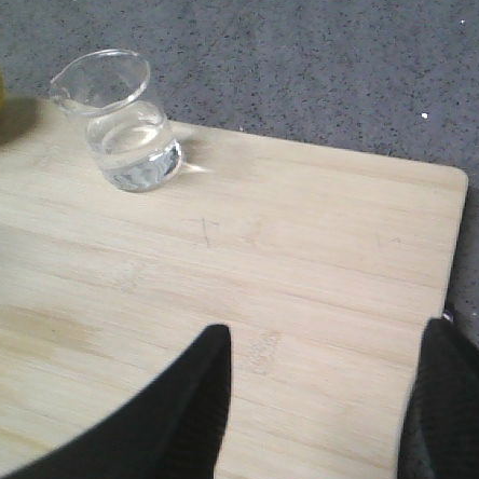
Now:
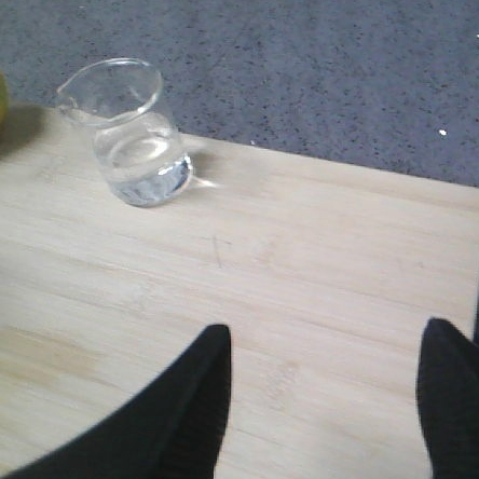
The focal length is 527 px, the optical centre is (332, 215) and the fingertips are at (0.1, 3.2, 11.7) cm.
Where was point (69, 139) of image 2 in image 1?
[64, 129]
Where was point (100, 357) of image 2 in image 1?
[95, 331]
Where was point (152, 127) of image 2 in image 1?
[143, 116]
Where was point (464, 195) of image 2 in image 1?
[441, 175]
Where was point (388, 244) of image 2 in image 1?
[368, 221]
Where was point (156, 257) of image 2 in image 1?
[148, 238]
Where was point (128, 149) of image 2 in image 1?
[119, 137]
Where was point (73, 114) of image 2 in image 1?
[66, 104]
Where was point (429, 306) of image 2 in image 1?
[404, 278]
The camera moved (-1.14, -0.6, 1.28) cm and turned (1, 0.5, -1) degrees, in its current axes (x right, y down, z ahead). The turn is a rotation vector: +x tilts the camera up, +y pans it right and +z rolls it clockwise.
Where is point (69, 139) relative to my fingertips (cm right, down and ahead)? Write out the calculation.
Same point in image 1: (64, 129)
Lens distortion: small
Without the rotation = (64, 129) rotated by (-1, -0.5, 1) degrees = (60, 133)
Shift in x = 60 - 69 = -9 px, too small to triangulate
Estimated depth ≈ 32.0 cm
Right of the camera ≈ -15.8 cm
Down from the camera ≈ -4.5 cm
From the fingertips = (right, down, depth) - fingertips = (-15.8, -4.5, 32.0) - (0.1, 3.2, 11.7) = (-15.9, -7.7, 20.3) cm
Between the fingers? no
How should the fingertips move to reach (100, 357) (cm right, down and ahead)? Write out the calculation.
Same point in image 1: (95, 331)
Lens distortion: small
Without the rotation = (95, 331) rotated by (-1, -0.5, 1) degrees = (86, 337)
Shift in y = 337 - 357 = -20 px
Pixels from centre = 337 - 215 = 122 px
Depth = (focal length × move down - pixels from centre × move ahead) / shift = (527 × (-0.6) - 122 × 1.28) / (-20) = (-316.2 - 156.16) / (-20) = -472.36 / (-20) = 23.6 cm
Right of the camera ≈ -10.2 cm
Down from the camera ≈ 6.3 cm
From the fingertips = (right, down, depth) - fingertips = (-10.2, 6.3, 23.6) - (0.1, 3.2, 11.7) = (-10.3, 3.1, 11.9) cm
Between the fingers? no
